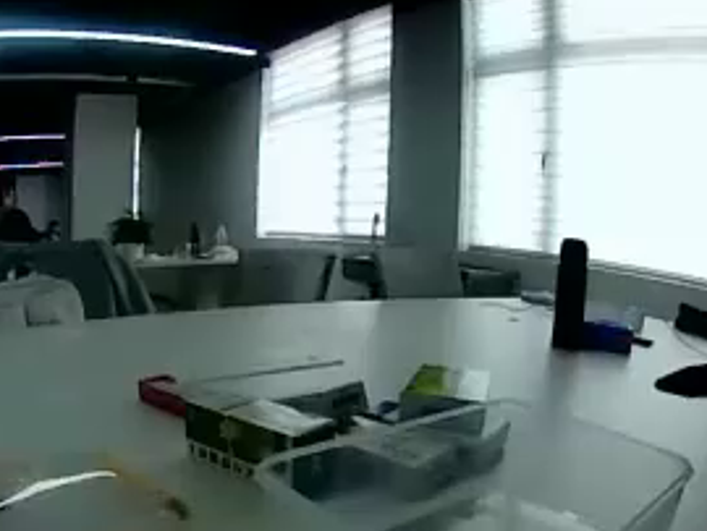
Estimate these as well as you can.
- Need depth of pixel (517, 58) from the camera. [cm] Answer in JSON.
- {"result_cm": 290.1}
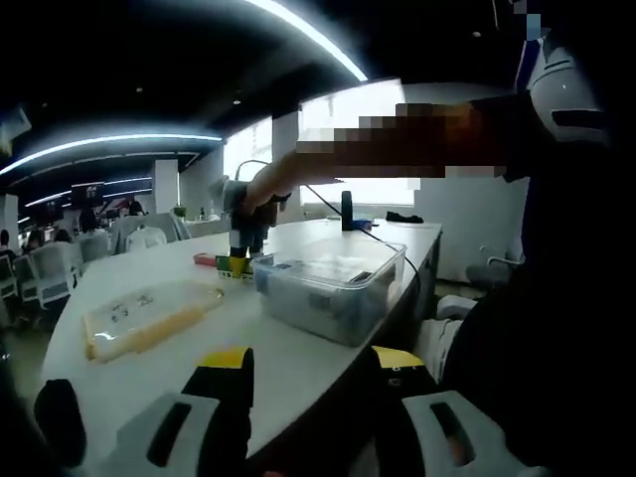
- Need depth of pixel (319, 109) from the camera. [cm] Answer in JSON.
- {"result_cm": 270.1}
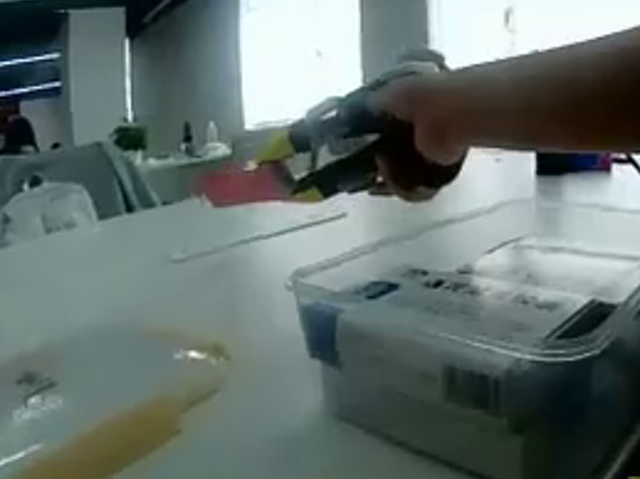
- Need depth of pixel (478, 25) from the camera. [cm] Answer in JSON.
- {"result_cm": 279.4}
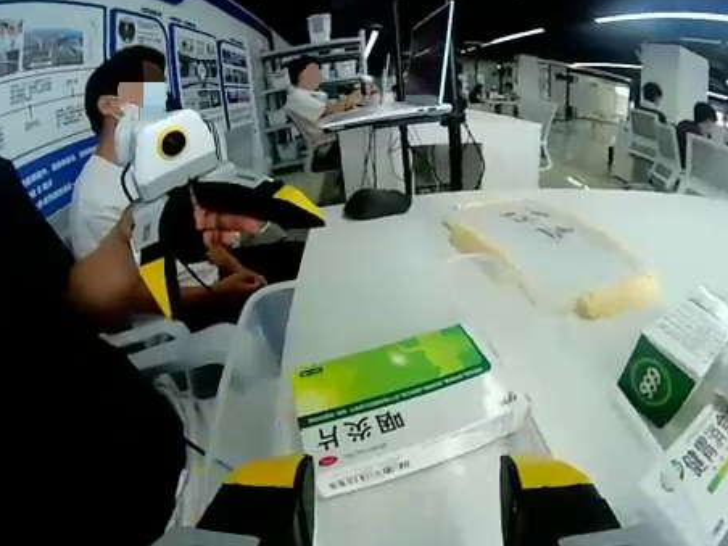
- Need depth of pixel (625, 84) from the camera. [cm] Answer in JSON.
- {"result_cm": 313.3}
